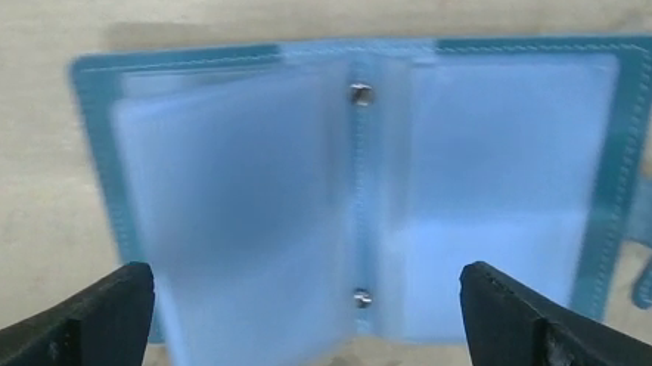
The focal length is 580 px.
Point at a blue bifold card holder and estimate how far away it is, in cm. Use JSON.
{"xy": [306, 191], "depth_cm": 17.2}
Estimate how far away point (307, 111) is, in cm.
16.1
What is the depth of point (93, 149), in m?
0.186
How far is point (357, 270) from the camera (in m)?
0.195
